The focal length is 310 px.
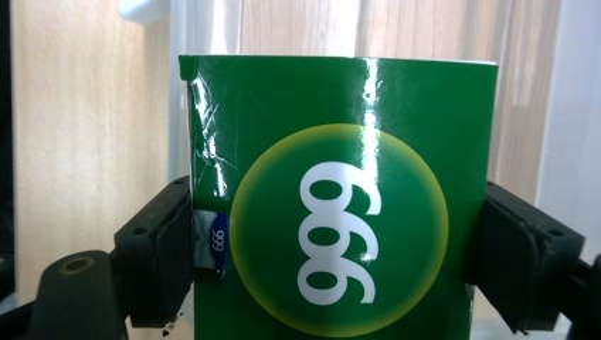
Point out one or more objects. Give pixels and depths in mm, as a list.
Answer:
- green box [340, 206]: 75 mm

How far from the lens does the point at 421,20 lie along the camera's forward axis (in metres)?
0.196

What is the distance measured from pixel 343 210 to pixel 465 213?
0.031 m

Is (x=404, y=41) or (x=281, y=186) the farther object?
(x=404, y=41)

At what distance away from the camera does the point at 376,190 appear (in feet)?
0.244

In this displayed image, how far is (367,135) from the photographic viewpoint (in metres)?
0.073

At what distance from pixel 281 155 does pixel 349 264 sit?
0.032 meters

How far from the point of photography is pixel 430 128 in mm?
73

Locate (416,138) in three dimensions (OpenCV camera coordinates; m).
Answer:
(0.027, -0.007, 0.073)

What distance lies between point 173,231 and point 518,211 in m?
0.080

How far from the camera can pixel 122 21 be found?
188 millimetres

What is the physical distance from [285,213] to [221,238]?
1.8 cm

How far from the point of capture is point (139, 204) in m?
0.199

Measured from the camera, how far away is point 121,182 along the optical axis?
19.7 centimetres

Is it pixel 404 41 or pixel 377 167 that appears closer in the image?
pixel 377 167

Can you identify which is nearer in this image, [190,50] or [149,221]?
[149,221]

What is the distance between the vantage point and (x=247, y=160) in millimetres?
75

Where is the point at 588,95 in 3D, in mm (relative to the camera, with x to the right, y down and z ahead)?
(194, -50, 206)
